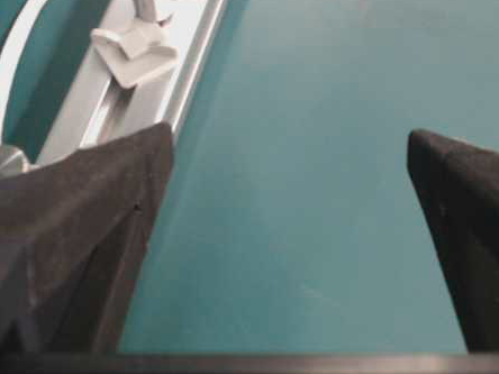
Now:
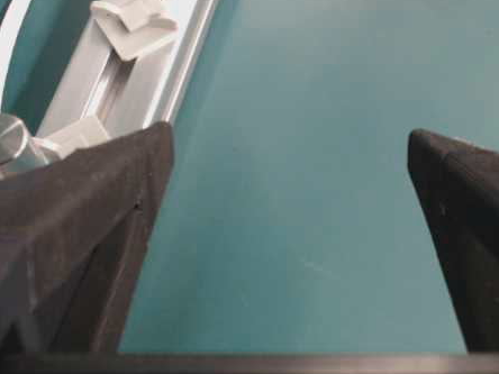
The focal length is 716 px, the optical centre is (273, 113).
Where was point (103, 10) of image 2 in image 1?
[104, 38]
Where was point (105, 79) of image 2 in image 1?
[104, 106]
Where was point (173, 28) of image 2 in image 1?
[173, 56]
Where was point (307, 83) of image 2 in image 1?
[307, 110]
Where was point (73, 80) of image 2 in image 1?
[73, 108]
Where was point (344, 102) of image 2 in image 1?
[345, 129]
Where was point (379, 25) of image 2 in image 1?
[379, 51]
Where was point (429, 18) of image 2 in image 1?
[429, 44]
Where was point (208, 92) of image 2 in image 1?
[208, 119]
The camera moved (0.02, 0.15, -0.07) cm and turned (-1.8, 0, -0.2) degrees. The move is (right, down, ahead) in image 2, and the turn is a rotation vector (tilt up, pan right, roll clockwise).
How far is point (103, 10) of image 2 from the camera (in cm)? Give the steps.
Same point in image 1: (104, 38)
Lens distortion: small
Without the rotation = (104, 38) rotated by (1.8, 0, 0.2) degrees = (104, 15)
Parallax in y = 15 - 10 = 5 px, too small to triangulate
Depth by eye: about 20.3 cm
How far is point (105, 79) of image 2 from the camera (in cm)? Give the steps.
Same point in image 1: (104, 106)
Lens distortion: small
Without the rotation = (104, 106) rotated by (1.8, 0, 0.2) degrees = (104, 83)
Parallax in y = 83 - 79 = 4 px, too small to triangulate
Depth by eye: about 20.5 cm
